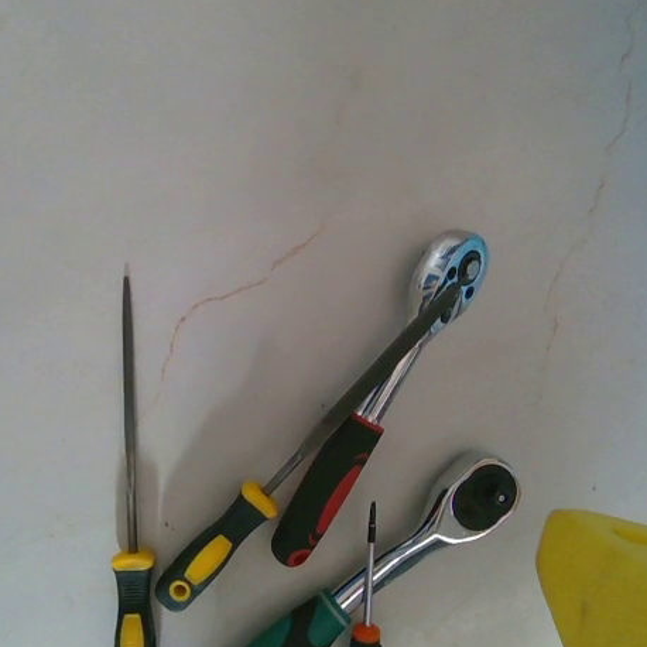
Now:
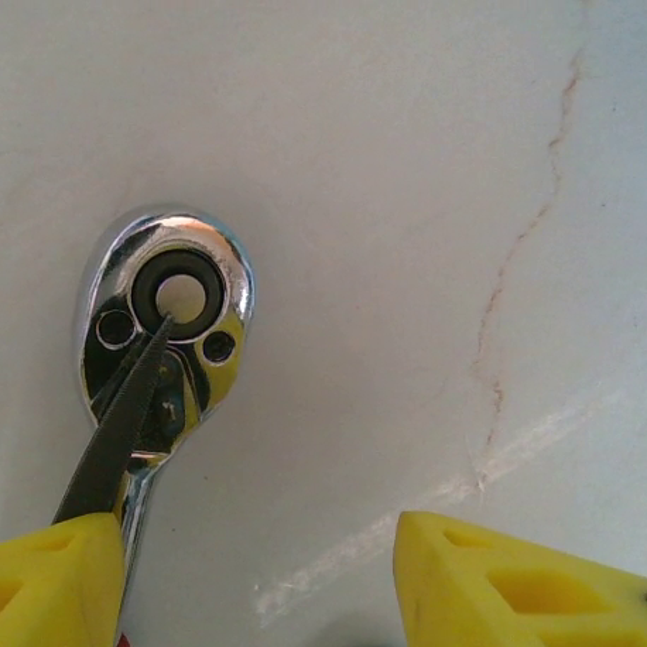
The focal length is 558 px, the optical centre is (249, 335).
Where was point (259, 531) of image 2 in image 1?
[428, 369]
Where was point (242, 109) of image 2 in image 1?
[453, 173]
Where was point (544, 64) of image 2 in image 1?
[589, 175]
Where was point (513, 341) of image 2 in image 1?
[565, 299]
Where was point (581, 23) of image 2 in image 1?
[607, 161]
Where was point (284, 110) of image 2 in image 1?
[471, 176]
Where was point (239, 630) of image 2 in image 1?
[409, 422]
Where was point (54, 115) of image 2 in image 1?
[375, 162]
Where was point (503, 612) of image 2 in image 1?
on the gripper
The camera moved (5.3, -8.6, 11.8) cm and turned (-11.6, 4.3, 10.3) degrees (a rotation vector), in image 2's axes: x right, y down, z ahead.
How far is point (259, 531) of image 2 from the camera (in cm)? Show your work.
Same point in image 1: (428, 369)
Lens distortion: small
With the camera's turn undone = (428, 369) rotated by (11.6, -4.3, -10.3) degrees = (378, 228)
Disparity in y = 228 - 531 = -303 px
Pixels from centre = 228 - 335 = -107 px
Depth = (focal length · move down - pixels from centre · move ahead) / disparity = (558 · (-8.6) - (-107) · 11.8) / (-303) = (-4798.8 - (-1262.6)) / (-303) = -3536.2 / (-303) = 11.7 cm
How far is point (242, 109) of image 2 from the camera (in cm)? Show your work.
Same point in image 1: (453, 173)
Lens distortion: small
With the camera's turn undone = (453, 173) rotated by (11.6, -4.3, -10.3) degrees = (378, 13)
Disparity in x = 378 - 242 = 136 px
Pixels from centre = 378 - 249 = 129 px
Depth = (focal length · move right - pixels from centre · move ahead) / disparity = (558 · 5.3 - 129 · 11.8) / 136 = (2957.4 - 1522.2) / 136 = 1435.2 / 136 = 10.6 cm
